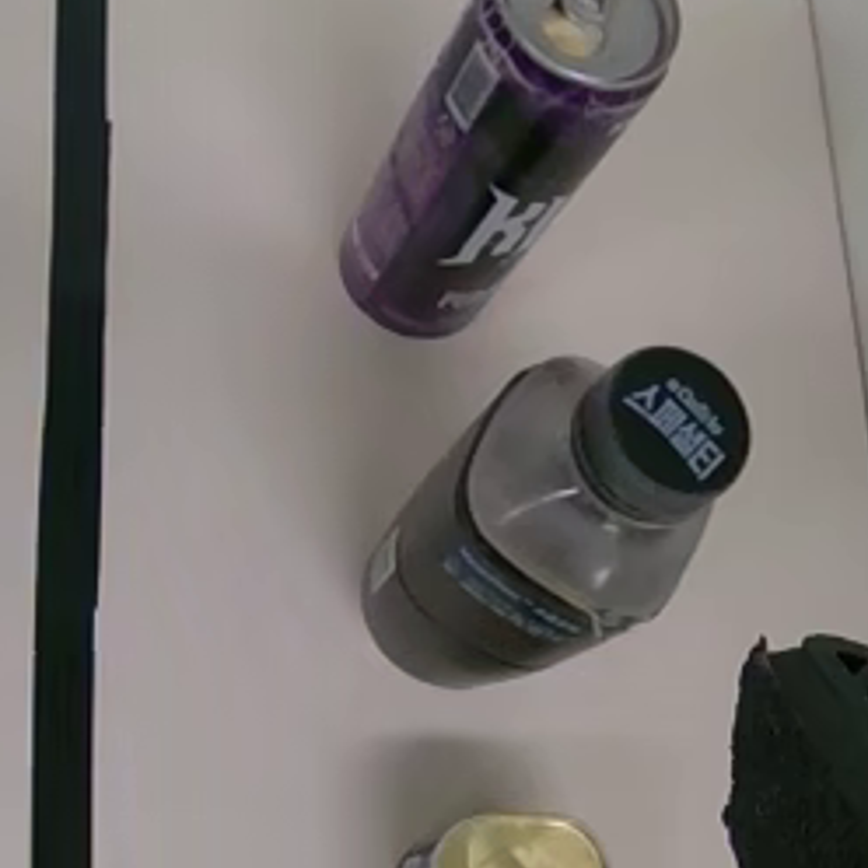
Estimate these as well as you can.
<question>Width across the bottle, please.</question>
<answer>6.8 centimetres</answer>
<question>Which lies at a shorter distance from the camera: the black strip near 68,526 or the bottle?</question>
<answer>The bottle</answer>
